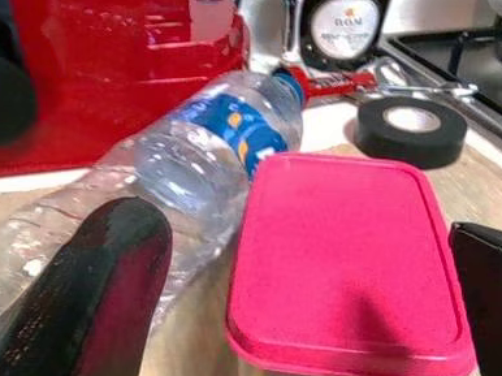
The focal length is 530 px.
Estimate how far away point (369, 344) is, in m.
0.132
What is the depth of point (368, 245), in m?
0.164
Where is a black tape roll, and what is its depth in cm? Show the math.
Location: (412, 130)
Edge pixels: (358, 118), (462, 143)
Size in the image = √((462 − 358)² + (143 − 118)²) = 107 px
Real size ≈ 6.9 cm
Distance from the camera = focal length × real size ÷ size in the image = 530 × 6.9 ÷ 107 = 34.2 cm
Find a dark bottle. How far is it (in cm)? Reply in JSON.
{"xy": [346, 0], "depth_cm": 43.6}
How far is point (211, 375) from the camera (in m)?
0.200
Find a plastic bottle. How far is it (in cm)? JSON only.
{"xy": [190, 163], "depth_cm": 22.6}
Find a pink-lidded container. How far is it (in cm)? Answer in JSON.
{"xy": [350, 331], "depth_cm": 13.5}
